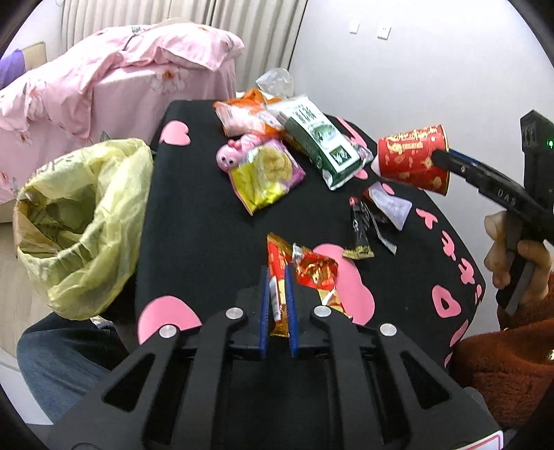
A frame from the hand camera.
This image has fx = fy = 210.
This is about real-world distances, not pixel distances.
dist pixel (445, 268) to pixel (146, 110): 29.0 inches
sensor-to-pixel (146, 110) distance: 17.3 inches
Euclidean pixel (419, 204)–pixel (241, 270): 14.8 inches
